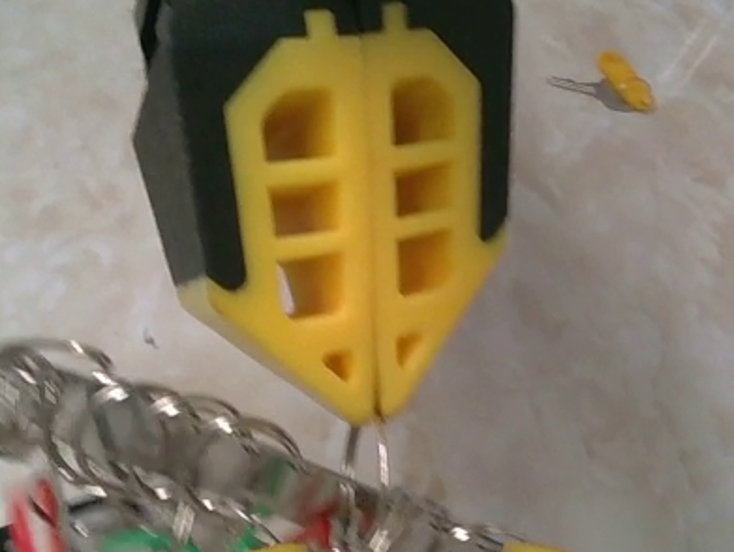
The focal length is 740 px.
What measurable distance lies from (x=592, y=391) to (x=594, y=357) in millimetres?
17

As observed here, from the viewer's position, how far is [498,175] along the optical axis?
11.9cm

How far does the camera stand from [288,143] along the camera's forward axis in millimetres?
110

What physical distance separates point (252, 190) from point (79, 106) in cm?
26.1

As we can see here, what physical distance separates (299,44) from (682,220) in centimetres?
33.3

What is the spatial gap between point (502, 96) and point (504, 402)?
20.1cm

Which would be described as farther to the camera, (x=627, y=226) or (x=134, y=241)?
(x=627, y=226)

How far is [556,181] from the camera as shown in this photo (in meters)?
0.377

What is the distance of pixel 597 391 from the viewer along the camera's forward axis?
0.311 meters

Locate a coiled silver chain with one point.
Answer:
[47,389]

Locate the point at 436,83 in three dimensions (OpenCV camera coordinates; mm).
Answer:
(10, -28, 109)

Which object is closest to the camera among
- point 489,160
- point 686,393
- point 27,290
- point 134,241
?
point 489,160

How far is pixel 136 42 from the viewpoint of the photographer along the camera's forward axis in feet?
1.178

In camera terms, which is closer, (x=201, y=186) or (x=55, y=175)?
(x=201, y=186)

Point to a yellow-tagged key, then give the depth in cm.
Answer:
(624, 79), 43.3 cm

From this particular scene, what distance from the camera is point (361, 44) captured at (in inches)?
4.04

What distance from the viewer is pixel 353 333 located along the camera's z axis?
11.5 cm

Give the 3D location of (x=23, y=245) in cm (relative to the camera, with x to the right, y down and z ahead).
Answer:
(-13.0, -1.2, 28.6)

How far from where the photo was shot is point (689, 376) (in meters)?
0.327
